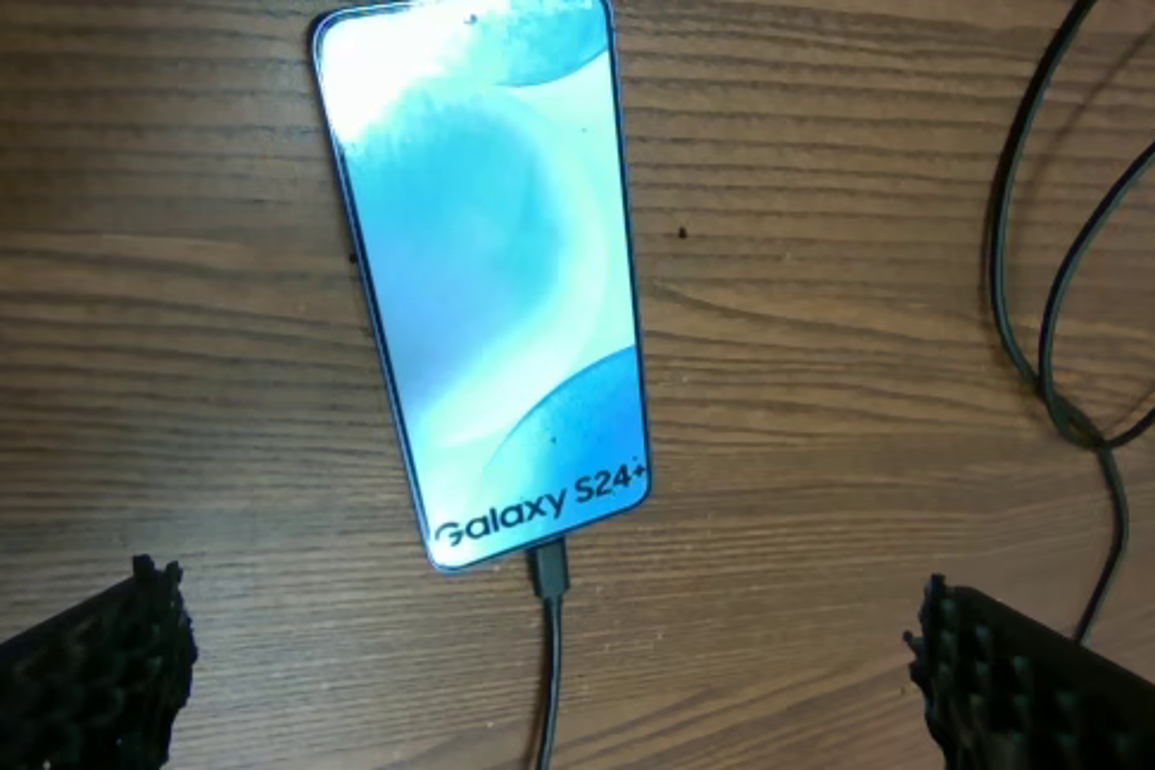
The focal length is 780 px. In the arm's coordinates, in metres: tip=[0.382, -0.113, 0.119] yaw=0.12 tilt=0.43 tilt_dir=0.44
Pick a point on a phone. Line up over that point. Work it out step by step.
Phone: at (466, 79)
Going straight down, the gripper lands at: (370, 333)
Gap right in the image ~ 0.027 m
Gap up in the image ~ 0.064 m
Image right, in the arm's axes = (cos(yaw), sin(yaw)) = (cos(0.12), sin(0.12)) = (0.993, 0.120)
Image up, in the arm's axes = (-sin(yaw), cos(yaw)) = (-0.120, 0.993)
Move = gap right * image right + gap up * image up = 0.027 * (0.993, 0.120) + 0.064 * (-0.120, 0.993) = (0.019, 0.067) m
Goal = tip + move = (0.382, -0.113) + (0.019, 0.067) = (0.401, -0.046) m
Distance to move = sqrt(0.019**2 + 0.067**2) = 0.070 m
Already lined up (within 0.02 m)? 0.070 >= 0.02, so no
